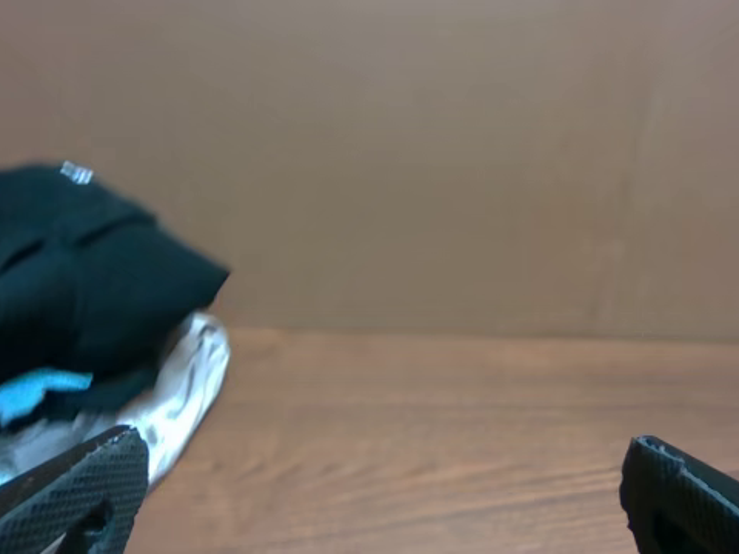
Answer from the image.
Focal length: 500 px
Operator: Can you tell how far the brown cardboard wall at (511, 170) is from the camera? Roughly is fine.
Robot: Measured from the camera, the brown cardboard wall at (511, 170) is 0.60 meters away.
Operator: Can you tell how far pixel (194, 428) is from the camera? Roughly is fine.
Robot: Measured from the camera, pixel (194, 428) is 0.44 meters away.
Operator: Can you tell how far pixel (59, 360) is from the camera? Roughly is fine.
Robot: Measured from the camera, pixel (59, 360) is 0.34 meters away.
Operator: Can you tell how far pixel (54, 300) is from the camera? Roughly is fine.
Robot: Measured from the camera, pixel (54, 300) is 0.32 meters away.
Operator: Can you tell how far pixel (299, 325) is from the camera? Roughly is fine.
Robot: Measured from the camera, pixel (299, 325) is 0.65 meters away.
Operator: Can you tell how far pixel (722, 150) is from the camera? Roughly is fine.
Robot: Measured from the camera, pixel (722, 150) is 0.62 meters away.
